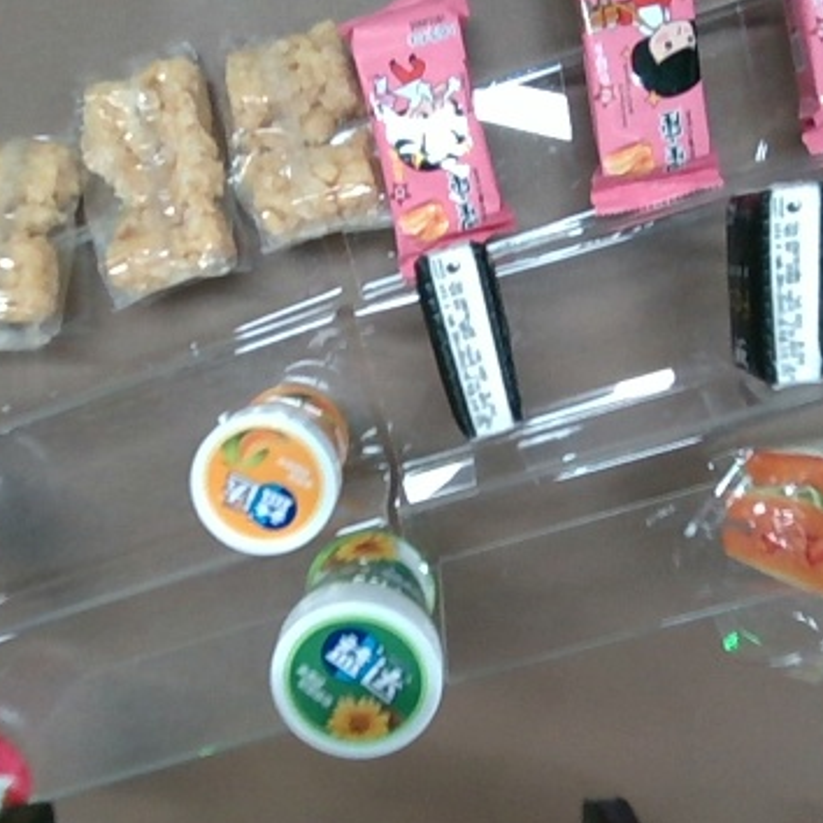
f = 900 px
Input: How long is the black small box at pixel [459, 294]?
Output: My estimate is 7.2 cm.
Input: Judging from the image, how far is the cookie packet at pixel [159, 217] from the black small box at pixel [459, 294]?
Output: 17.8 cm
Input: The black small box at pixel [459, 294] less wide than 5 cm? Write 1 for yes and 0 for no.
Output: 1
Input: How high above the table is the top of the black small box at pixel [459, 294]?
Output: Its top is 14.2 cm up.
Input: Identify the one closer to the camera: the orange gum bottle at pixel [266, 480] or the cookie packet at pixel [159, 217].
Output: The orange gum bottle, it seems.
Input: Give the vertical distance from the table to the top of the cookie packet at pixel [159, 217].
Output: It reaches 5.4 cm.
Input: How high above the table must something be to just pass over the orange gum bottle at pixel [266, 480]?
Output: It reaches 17.0 cm.
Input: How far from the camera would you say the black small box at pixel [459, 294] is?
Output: The depth is 34.1 cm.
